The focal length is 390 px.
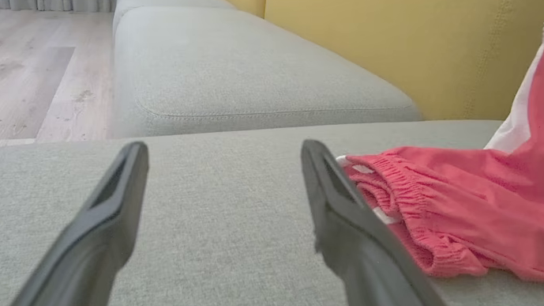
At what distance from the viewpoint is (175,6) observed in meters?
1.463

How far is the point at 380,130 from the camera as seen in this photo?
0.509 meters

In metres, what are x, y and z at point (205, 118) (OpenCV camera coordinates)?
(-0.104, -0.055, 0.596)

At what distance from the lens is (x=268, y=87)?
0.683 meters

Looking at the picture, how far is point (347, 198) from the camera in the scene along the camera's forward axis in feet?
0.293

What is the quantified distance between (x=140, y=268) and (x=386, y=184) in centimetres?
17.6

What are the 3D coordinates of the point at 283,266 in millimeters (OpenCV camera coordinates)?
(6, 72, 257)

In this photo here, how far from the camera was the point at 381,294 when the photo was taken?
0.226 ft

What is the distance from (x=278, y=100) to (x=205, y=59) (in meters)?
0.198

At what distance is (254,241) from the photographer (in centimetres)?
27.4

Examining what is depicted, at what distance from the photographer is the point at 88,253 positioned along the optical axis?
6.9 cm

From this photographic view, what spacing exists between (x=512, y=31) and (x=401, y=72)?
228 millimetres

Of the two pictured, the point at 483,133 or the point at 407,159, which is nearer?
the point at 407,159

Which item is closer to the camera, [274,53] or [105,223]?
[105,223]

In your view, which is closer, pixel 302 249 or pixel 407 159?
pixel 302 249

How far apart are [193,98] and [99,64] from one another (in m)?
1.525

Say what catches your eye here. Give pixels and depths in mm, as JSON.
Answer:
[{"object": "shorts", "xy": [515, 200], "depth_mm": 320}, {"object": "yellow sofa backrest", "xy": [428, 2], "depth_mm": 800}]

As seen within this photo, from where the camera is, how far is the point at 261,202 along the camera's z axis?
1.028 ft
